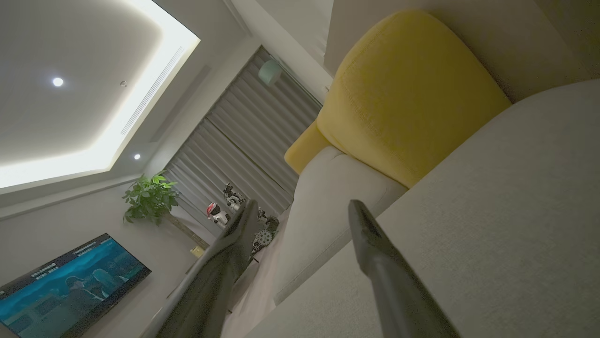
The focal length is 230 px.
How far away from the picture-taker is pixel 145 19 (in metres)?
2.268

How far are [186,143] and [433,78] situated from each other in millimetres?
4094

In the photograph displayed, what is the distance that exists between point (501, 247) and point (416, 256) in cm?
10.2

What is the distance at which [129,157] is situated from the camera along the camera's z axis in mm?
3488

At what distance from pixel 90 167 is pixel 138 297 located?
176.0cm

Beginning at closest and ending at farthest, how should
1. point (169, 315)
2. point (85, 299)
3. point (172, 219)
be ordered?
point (169, 315) → point (85, 299) → point (172, 219)

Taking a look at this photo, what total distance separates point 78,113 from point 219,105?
1.801 meters

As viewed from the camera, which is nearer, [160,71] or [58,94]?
[58,94]

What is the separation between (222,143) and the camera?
389.1 centimetres

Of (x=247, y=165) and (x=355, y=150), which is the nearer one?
(x=355, y=150)

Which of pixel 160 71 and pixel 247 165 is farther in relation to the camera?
pixel 247 165

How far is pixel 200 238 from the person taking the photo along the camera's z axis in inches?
139.84

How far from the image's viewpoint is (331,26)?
3.524 ft

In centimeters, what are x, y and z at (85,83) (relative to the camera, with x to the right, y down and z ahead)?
(-221.0, -107.7, 227.8)

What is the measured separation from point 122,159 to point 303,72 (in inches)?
116.18

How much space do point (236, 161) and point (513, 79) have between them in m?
3.800

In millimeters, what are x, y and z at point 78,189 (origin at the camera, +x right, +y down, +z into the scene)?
(-2842, 22, 2871)

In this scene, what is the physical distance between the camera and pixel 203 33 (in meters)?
2.867

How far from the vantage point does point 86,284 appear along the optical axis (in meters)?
2.165

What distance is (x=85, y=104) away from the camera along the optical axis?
2.443 m

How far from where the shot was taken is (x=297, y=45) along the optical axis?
180.8cm

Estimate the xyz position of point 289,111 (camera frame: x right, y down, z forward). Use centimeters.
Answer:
(-17.9, -122.8, 370.6)

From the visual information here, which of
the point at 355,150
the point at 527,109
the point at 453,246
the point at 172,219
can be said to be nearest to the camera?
the point at 453,246
